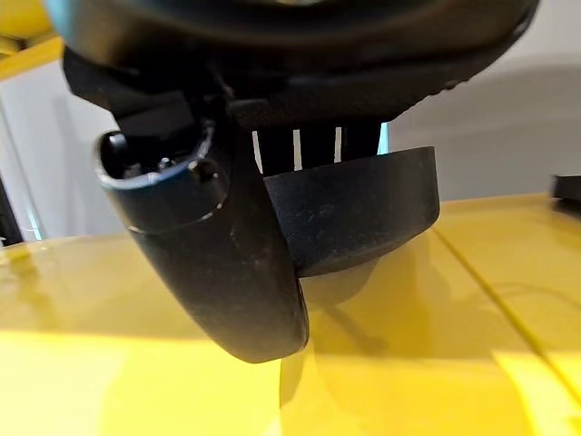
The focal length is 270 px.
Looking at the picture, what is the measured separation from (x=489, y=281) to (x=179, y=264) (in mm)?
184

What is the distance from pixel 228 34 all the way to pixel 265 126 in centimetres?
2.6

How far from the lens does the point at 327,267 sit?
0.279ft

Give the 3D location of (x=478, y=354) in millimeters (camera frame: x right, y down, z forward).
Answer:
(82, 56, 120)

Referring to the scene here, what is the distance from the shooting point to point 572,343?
11.6cm

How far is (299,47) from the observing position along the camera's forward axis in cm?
4.4

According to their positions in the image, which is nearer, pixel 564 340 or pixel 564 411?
pixel 564 411

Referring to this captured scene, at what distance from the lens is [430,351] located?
126 millimetres

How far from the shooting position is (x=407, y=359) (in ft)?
0.404

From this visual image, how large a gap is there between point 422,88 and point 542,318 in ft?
0.480

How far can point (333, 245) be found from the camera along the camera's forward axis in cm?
8.2

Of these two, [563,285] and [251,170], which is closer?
[251,170]

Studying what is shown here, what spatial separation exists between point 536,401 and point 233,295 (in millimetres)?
116

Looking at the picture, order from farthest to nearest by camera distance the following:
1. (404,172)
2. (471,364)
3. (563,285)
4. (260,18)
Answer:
(563,285) > (471,364) > (404,172) > (260,18)

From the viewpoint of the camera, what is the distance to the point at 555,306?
140 mm

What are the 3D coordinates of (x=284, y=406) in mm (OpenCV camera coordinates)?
(-2, 73, 112)

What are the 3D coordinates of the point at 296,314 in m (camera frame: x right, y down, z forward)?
(0.002, 0.023, 0.072)

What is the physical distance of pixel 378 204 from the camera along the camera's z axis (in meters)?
0.081

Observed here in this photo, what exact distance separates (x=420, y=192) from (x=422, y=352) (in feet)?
0.267

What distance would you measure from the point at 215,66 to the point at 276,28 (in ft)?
0.043

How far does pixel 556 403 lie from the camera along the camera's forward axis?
94mm

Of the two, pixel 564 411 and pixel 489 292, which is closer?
pixel 564 411

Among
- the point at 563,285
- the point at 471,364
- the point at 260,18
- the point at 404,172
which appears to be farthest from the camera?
the point at 563,285
